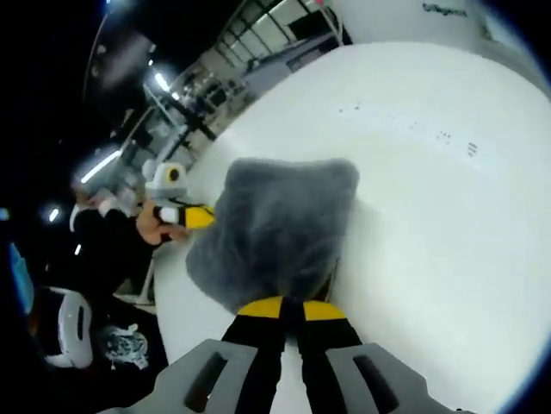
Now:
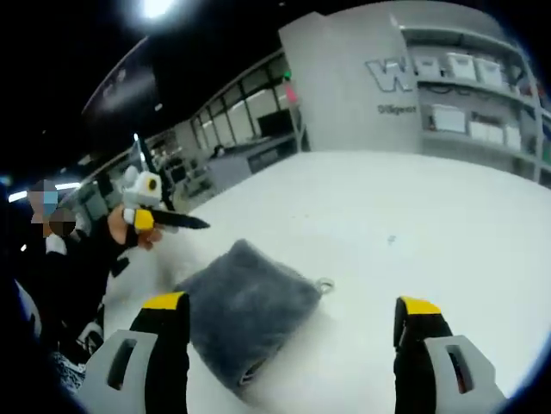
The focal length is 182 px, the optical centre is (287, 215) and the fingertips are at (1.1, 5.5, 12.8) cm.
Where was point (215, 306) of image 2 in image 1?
[235, 242]
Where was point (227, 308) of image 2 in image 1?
[250, 237]
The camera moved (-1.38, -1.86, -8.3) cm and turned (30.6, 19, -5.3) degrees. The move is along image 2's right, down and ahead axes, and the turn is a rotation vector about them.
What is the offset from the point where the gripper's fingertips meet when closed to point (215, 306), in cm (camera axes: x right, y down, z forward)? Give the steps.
In image 1: (235, 242)
Lens distortion: too large to triangulate
Depth by eye: about 17.6 cm
Right of the camera: about -8.2 cm
Down from the camera: about 10.4 cm
From the fingertips = (right, down, depth) - fingertips = (-8.2, 10.4, 17.6) - (1.1, 5.5, 12.8) = (-9.3, 4.9, 4.8) cm
Between the fingers? no
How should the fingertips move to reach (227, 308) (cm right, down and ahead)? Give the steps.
In image 1: (250, 237)
Lens distortion: noticeable, but triangulation still works here
Without the rotation = (250, 237) rotated by (-30.6, -19, 5.3) degrees = (148, 361)
Shift in x = 148 - 227 = -79 px
Pixels from centre = 148 - 287 = -139 px
Depth = (focal length * move right - pixels from centre * move ahead) / shift = (182 * (-1.38) - (-139) * (-8.3)) / (-79) = (-251.16 - 1153.7) / (-79) = -1404.86 / (-79) = 17.8 cm
Right of the camera: about -6.7 cm
Down from the camera: about 10.5 cm
From the fingertips = (right, down, depth) - fingertips = (-6.7, 10.5, 17.8) - (1.1, 5.5, 12.8) = (-7.8, 5.0, 5.0) cm
Between the fingers? no
